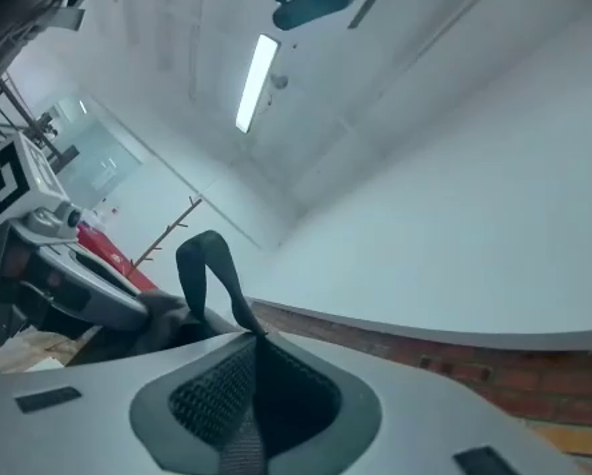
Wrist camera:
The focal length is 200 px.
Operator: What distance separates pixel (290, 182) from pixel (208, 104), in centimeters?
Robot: Estimated: 202.6 centimeters.
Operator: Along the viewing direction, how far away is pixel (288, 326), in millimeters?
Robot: Roughly 1382 millimeters from the viewpoint.
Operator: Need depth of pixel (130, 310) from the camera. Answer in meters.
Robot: It's roughly 0.121 meters from the lens.
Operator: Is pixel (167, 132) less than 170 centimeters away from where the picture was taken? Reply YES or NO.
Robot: NO
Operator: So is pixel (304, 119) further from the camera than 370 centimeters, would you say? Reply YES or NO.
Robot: NO
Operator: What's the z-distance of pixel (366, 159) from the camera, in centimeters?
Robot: Somewhere near 213.1 centimeters.
